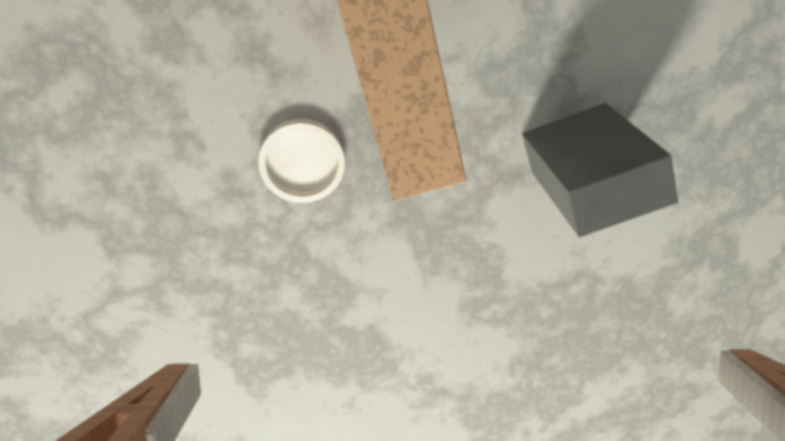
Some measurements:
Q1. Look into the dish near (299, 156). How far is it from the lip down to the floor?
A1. 9 mm

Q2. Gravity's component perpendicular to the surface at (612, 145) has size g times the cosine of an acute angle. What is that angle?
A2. 90°

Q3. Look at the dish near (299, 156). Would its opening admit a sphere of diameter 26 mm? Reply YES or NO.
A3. YES

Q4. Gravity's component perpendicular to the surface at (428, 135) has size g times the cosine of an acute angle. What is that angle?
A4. 0°

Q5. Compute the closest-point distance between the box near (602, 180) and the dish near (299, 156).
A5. 137 mm

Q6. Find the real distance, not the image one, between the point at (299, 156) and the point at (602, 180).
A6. 218 mm

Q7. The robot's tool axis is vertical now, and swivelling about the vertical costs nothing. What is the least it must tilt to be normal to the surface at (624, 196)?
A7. 0°

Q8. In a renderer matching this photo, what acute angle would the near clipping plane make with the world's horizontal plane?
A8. 28°

